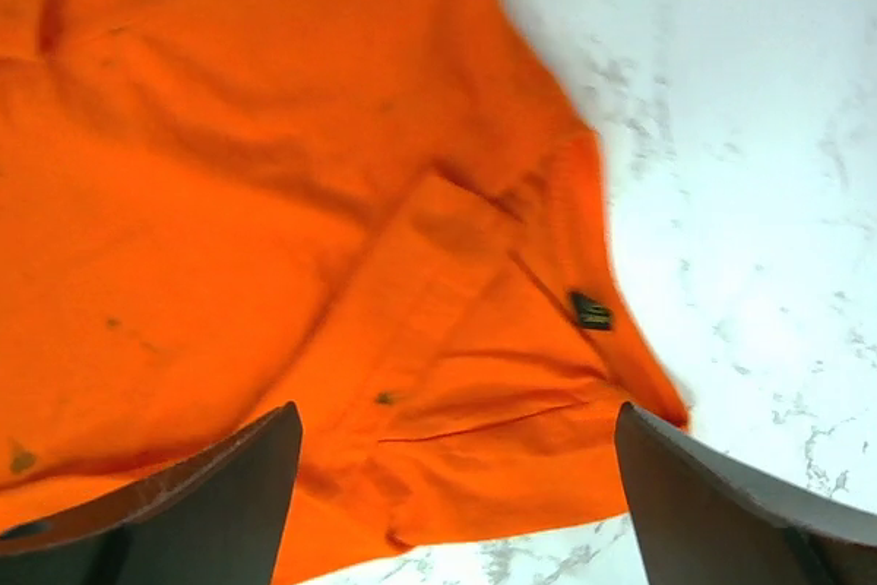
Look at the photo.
Test item: indicate whether the orange cloth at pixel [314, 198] is located left or right of the gripper. Format: JSON Answer: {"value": "left"}
What's the remaining forward stroke to the orange cloth? Use centimeters. Format: JSON Answer: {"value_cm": 12.1}
